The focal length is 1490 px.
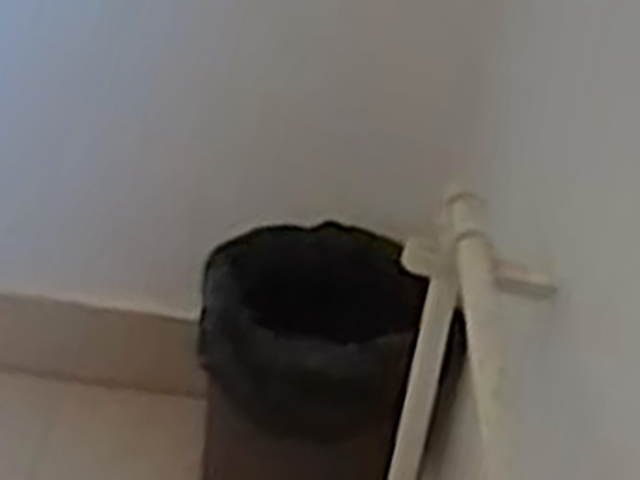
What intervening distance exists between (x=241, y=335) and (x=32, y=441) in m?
0.296

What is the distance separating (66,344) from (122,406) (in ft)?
0.288

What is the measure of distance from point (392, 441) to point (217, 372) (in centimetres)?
17.7

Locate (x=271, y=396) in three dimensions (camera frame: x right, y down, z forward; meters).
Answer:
(-0.043, 0.140, 1.329)

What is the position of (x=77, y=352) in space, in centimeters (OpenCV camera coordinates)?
(-25.4, 11.8, 154.3)

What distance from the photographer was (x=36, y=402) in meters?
1.536

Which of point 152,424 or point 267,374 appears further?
point 152,424

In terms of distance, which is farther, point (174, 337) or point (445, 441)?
point (174, 337)

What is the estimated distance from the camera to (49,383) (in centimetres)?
156.2

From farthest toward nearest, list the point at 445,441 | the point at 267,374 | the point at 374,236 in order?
the point at 374,236 → the point at 267,374 → the point at 445,441

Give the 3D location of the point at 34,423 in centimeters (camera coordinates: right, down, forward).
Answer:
(-29.4, 18.9, 151.3)

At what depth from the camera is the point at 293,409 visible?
1.314 m

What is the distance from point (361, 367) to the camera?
1.275m

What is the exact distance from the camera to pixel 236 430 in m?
1.360

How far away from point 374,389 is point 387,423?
0.105 ft

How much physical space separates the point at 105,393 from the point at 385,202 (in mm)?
405

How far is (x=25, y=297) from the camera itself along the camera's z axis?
1528mm

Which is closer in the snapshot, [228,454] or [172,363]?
[228,454]

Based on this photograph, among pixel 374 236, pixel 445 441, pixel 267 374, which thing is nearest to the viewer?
pixel 445 441

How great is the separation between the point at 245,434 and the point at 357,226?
0.230m

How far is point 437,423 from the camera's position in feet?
3.972

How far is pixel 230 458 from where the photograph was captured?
1383mm

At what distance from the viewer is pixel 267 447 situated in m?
1.341
